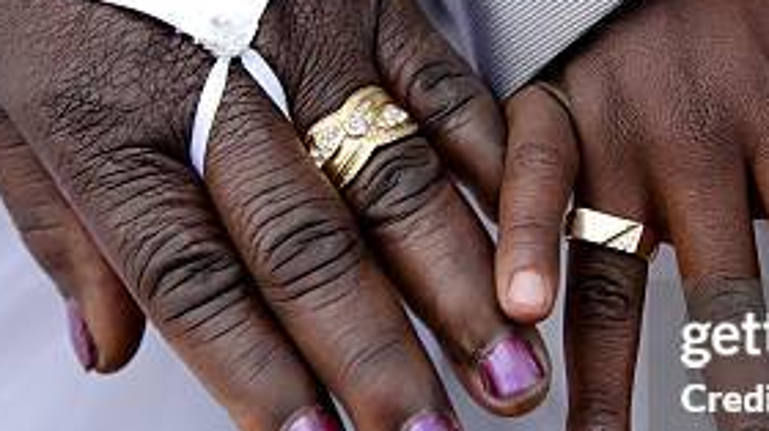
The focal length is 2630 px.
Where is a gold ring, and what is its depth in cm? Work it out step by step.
Pixel: (358, 133)
Edge pixels: (314, 163), (399, 105)
Apparent span = √((399 − 314)² + (163 − 105)²) = 103 px
True span ≈ 2.2 cm
Distance = focal length × true span ÷ apparent span = 2630 × 2.2 ÷ 103 = 56.2 cm
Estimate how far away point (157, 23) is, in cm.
56.5
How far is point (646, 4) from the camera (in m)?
0.576
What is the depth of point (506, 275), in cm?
54.2
